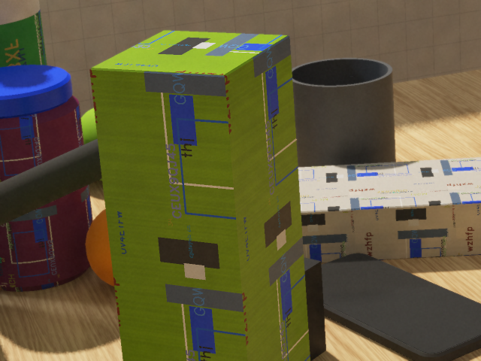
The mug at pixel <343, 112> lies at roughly 39.4 inches from the camera.
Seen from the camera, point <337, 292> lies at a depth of 33.9 inches.
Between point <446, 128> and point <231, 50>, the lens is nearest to point <231, 50>.
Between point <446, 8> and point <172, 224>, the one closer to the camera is point <172, 224>.
